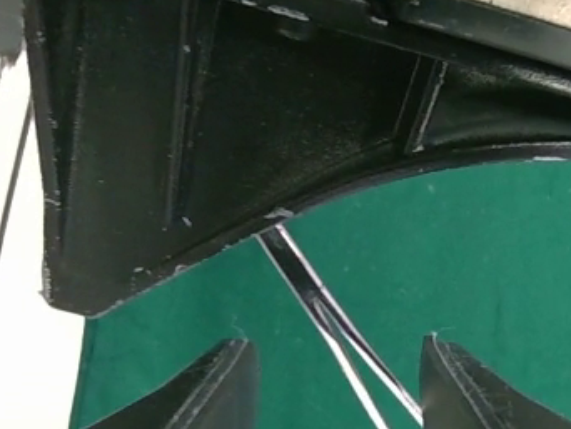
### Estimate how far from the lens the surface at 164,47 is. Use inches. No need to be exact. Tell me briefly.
The range from the camera to the surface at 164,47 is 4 inches.

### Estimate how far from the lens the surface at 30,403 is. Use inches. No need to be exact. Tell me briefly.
The range from the camera to the surface at 30,403 is 15 inches.

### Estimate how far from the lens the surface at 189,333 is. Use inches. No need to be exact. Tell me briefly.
The range from the camera to the surface at 189,333 is 15 inches.

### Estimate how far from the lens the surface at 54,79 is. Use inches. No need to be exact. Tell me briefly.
The range from the camera to the surface at 54,79 is 4 inches.

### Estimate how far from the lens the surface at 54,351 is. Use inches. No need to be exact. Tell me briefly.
The range from the camera to the surface at 54,351 is 15 inches.

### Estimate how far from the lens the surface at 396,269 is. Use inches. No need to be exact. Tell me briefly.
The range from the camera to the surface at 396,269 is 17 inches.

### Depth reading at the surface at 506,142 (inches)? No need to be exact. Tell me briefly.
In camera coordinates, the surface at 506,142 has a depth of 4 inches.

